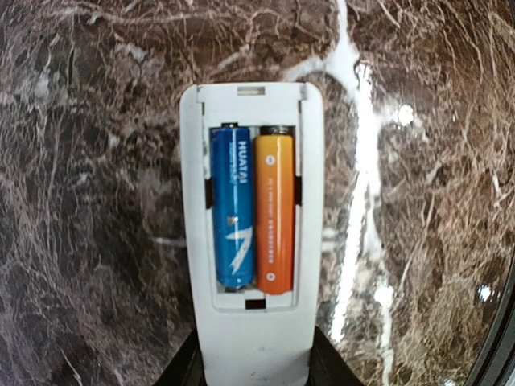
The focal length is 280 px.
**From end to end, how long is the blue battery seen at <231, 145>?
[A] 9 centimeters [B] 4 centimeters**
B

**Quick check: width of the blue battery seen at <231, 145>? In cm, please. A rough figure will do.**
1 centimeter

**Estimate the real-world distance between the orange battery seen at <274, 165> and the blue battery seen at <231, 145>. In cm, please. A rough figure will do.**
1 centimeter

